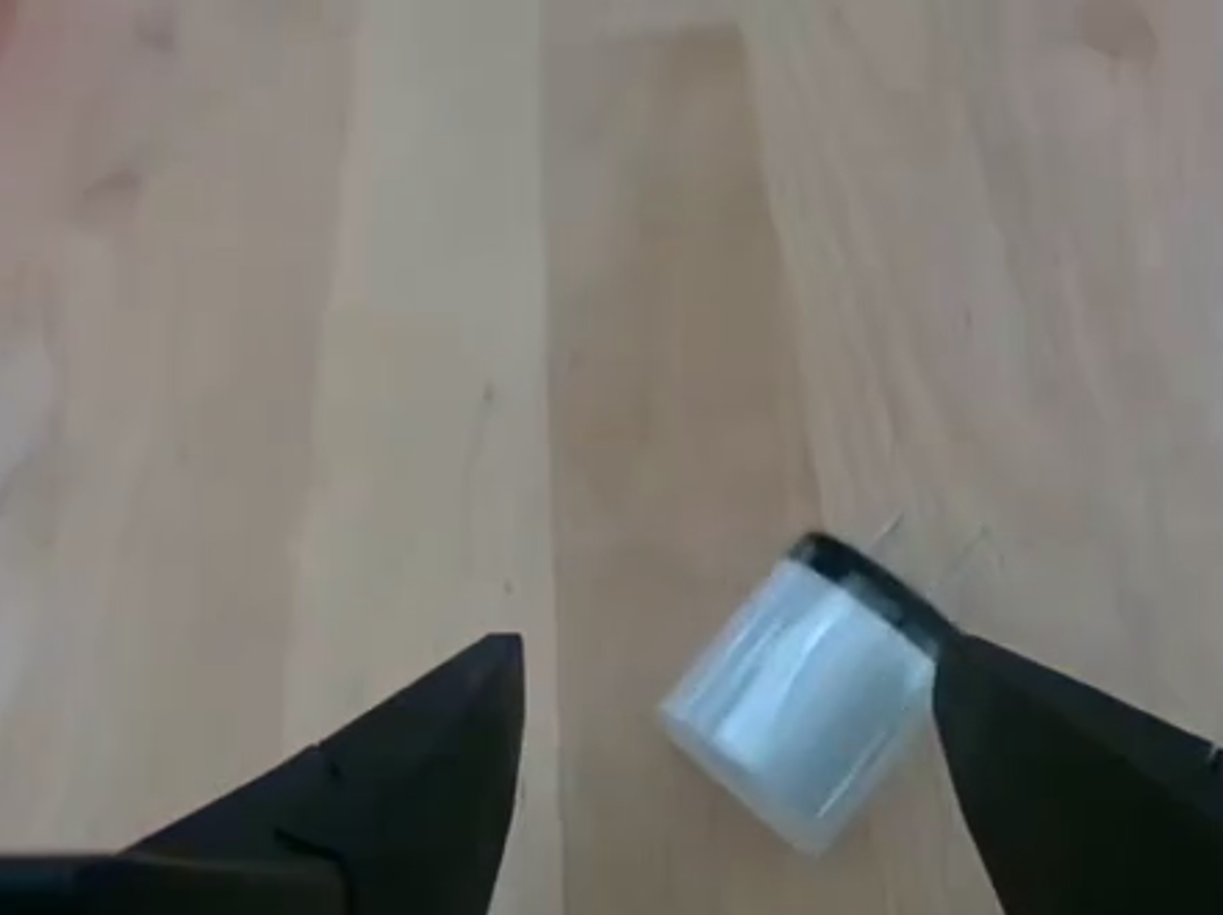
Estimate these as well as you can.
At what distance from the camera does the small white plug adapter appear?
11.6 centimetres
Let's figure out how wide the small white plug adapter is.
3.6 centimetres
